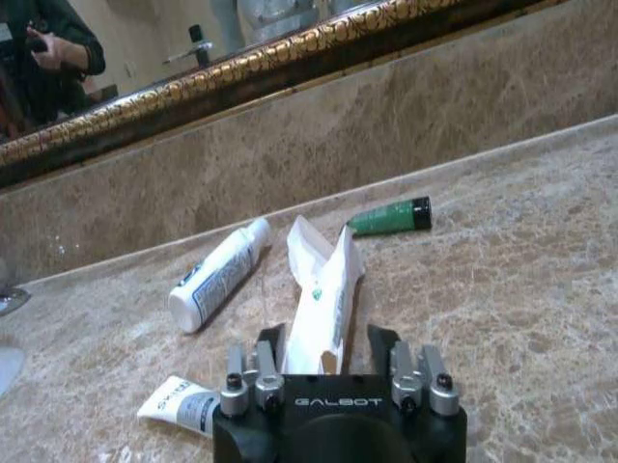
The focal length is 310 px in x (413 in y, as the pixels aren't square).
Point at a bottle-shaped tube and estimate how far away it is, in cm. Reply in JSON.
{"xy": [216, 274], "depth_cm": 32.1}
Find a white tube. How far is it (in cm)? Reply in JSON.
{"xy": [179, 403], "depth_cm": 22.0}
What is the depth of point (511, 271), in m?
0.26
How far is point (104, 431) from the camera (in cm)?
24.0
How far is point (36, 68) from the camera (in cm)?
129.7
